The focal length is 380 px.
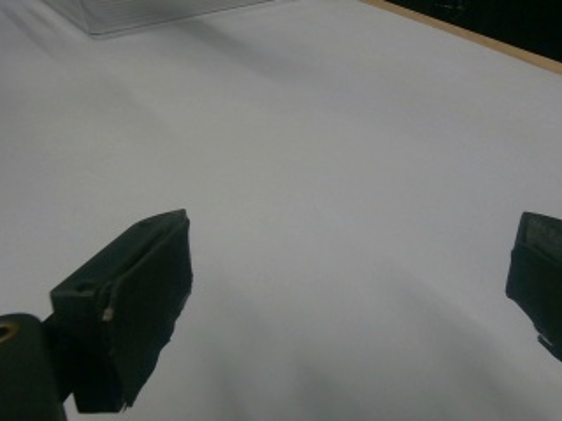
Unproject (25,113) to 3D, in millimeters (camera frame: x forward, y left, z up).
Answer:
(259, 165, 63)

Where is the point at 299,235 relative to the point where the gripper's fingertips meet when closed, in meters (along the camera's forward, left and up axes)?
(0.077, 0.008, -0.006)

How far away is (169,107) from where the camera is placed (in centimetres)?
26.8

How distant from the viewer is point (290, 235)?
7.42 inches

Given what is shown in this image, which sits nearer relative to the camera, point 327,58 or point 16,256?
point 16,256

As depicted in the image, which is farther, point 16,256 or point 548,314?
point 16,256

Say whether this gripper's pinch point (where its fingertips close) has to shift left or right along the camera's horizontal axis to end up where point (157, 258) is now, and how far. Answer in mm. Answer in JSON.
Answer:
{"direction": "left", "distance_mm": 42}

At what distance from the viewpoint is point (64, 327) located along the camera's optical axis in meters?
0.065

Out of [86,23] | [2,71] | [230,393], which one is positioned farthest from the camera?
[86,23]

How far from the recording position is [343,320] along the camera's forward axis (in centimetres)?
15.6

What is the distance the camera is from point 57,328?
0.065m

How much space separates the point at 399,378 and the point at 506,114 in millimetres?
232

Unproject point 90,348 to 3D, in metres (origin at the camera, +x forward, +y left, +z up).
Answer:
(0.065, 0.031, -0.023)

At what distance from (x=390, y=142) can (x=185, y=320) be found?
0.556ft

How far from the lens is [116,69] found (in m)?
0.307

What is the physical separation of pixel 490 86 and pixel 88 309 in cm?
34.3

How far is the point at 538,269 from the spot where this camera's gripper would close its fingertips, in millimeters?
51

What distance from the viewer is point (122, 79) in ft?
0.968

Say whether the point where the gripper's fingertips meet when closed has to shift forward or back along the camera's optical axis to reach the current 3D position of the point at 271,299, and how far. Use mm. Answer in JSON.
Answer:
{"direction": "forward", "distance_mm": 52}

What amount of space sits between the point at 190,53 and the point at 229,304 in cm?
24.9

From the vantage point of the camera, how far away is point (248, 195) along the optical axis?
208 millimetres

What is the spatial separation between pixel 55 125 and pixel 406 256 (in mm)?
226

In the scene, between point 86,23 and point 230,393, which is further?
point 86,23

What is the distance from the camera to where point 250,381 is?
13.8 centimetres

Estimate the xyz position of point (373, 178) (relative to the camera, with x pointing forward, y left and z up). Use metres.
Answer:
(0.221, -0.054, 0.019)

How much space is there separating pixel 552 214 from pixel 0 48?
419mm

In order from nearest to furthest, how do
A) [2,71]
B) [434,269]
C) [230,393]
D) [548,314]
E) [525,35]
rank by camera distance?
[548,314]
[230,393]
[434,269]
[2,71]
[525,35]
